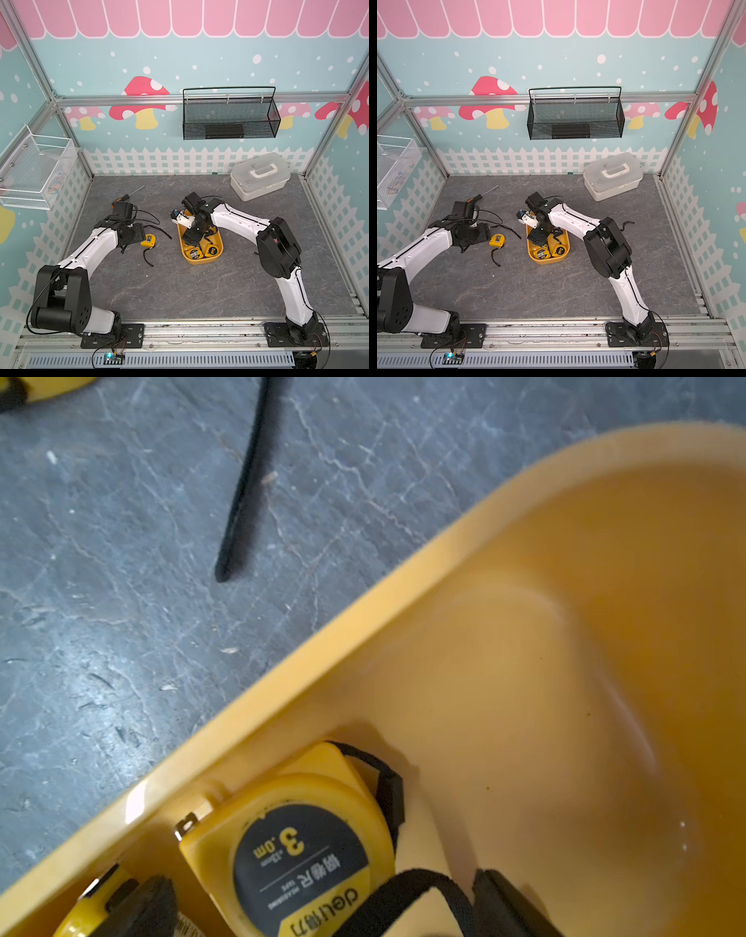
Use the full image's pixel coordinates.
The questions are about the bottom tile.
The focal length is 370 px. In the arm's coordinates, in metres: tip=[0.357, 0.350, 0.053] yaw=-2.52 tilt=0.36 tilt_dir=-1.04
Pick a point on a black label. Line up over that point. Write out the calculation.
Black label: at (298, 860)
Going straight down, the gripper lands at: (322, 885)
Offset right in the picture ≈ -0.007 m
Offset up in the picture ≈ 0.007 m
Picture right, in the arm's axes = (cos(yaw), sin(yaw)) = (cos(-2.52), sin(-2.52)) = (-0.813, -0.582)
Picture up, in the arm's axes = (-sin(yaw), cos(yaw)) = (0.582, -0.813)
Move = offset right · picture right + offset up · picture up = -0.007 · (-0.813, -0.582) + 0.007 · (0.582, -0.813) = (0.010, -0.002) m
Goal = tip + move = (0.357, 0.350) + (0.010, -0.002) = (0.367, 0.348) m
Distance to move = √(0.010² + (-0.002)²) = 0.010 m
Lined up before the move (within 0.02 m)? 0.010 < 0.02, so yes
